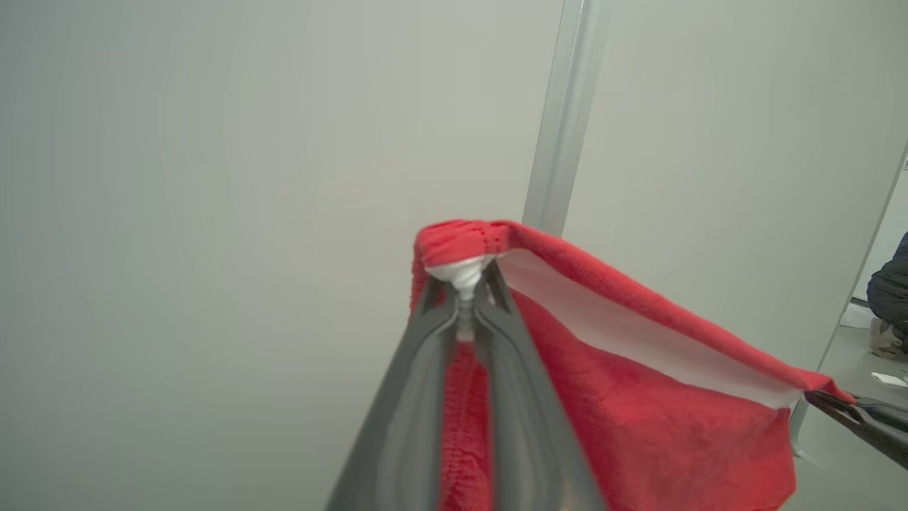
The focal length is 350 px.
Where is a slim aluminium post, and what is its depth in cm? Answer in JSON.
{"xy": [561, 113], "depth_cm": 41.8}
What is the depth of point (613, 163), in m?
0.450
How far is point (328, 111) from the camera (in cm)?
34.6
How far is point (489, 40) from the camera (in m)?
0.377
